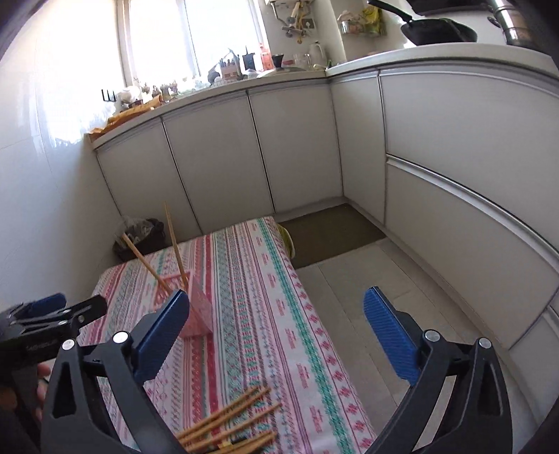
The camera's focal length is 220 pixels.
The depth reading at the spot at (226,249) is 22in.
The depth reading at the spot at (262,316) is 14in.
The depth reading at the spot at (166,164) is 35in.
